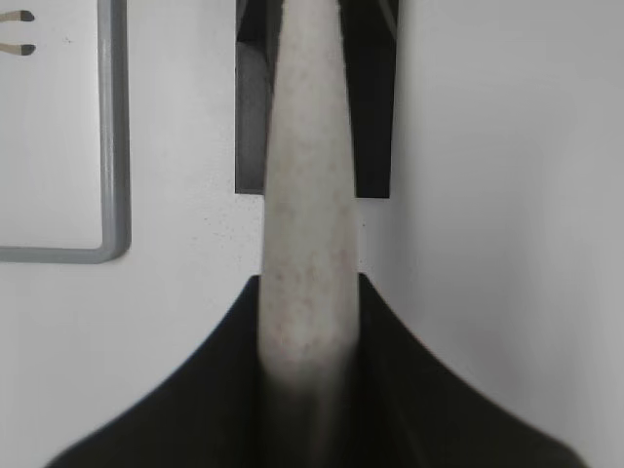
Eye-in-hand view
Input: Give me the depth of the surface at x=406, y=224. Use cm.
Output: 24.4 centimeters
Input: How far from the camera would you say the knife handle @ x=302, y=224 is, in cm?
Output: 8.0 centimeters
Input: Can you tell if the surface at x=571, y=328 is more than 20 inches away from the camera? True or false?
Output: False
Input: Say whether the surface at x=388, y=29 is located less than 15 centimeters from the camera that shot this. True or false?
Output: False
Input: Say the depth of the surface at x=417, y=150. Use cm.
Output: 23.9 centimeters
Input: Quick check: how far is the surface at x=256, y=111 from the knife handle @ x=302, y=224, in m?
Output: 0.165 meters
